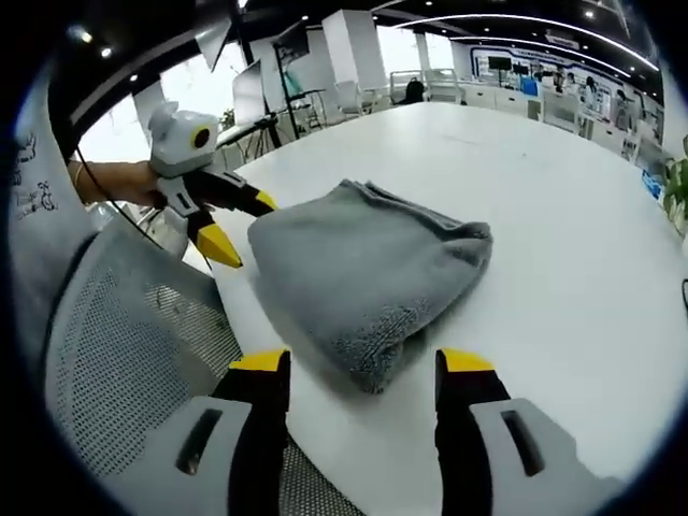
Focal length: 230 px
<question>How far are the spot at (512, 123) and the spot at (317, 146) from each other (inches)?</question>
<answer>27.6</answer>
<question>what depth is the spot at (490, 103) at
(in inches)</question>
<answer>73.9</answer>
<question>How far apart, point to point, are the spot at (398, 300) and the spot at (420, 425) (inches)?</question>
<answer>3.5</answer>
